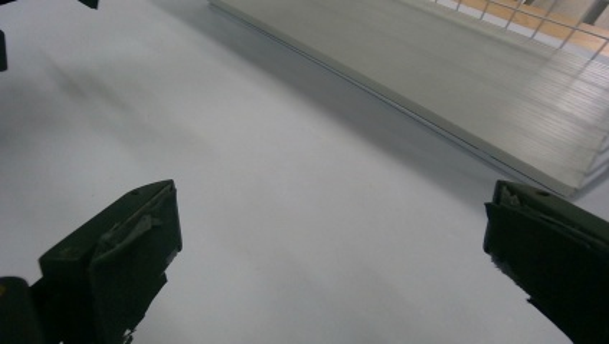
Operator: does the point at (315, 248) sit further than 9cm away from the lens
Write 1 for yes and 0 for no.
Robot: 1
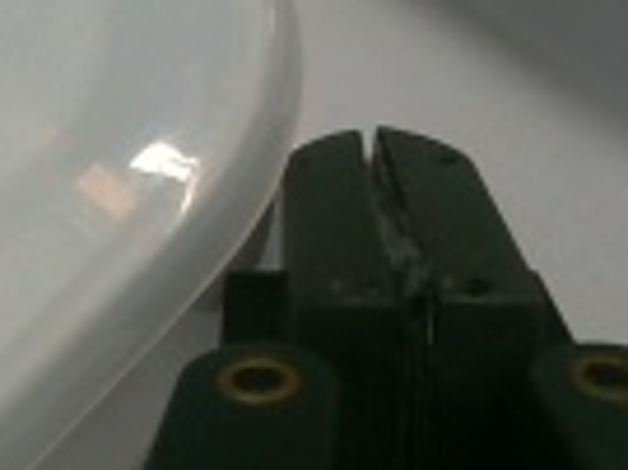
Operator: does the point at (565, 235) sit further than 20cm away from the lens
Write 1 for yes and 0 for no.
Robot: 0
